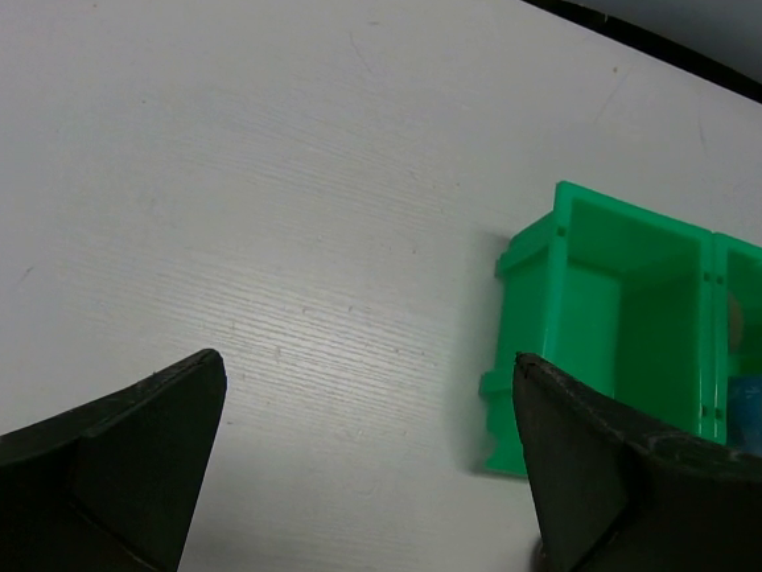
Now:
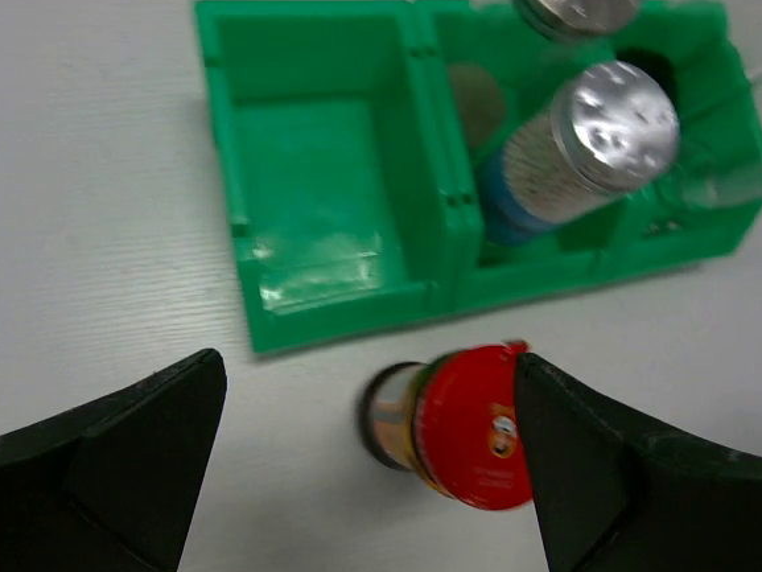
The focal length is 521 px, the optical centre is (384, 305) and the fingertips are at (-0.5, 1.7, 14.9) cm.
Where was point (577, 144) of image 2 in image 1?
out of view
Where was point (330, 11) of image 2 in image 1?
[655, 222]
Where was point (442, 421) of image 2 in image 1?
out of view
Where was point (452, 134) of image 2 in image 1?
[719, 354]
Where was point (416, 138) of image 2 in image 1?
[685, 344]
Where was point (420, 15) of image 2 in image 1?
[718, 247]
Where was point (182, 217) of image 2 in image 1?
[453, 323]
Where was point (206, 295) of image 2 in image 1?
[449, 396]
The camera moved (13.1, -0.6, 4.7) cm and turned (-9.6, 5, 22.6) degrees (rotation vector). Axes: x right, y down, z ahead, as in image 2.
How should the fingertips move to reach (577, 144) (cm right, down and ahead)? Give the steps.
Same point in image 1: out of view, so can't triangulate
Depth: about 22.3 cm
Right of the camera = (x - centre x) * depth / focal length = (577 - 384) * 22.3 / 521 = 8.3 cm
Down from the camera = (y - centre y) * depth / focal length = (144 - 305) * 22.3 / 521 = -6.9 cm
Offset = (right, down, depth) - fingertips = (8.3, -6.9, 22.3) - (-0.5, 1.7, 14.9) = (8.8, -8.6, 7.4) cm
Between the fingers? no
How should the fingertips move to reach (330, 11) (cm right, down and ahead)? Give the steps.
Same point in image 1: (655, 222)
Lens distortion: small
With the camera's turn undone = (655, 222) rotated by (9.6, -5, -22.6) degrees = (544, 43)
Parallax in x = 544 - 330 = 214 px
Pixels from centre = 544 - 384 = 160 px
Depth = (focal length * move right - pixels from centre * move ahead) / parallax = (521 * 13.1 - 160 * 4.7) / 214 = (6825.1 - 752) / 214 = 6073.1 / 214 = 28.4 cm
Right of the camera: about -3.0 cm
Down from the camera: about -16.2 cm
Offset = (right, down, depth) - fingertips = (-3.0, -16.2, 28.4) - (-0.5, 1.7, 14.9) = (-2.5, -17.9, 13.5) cm
Between the fingers? no
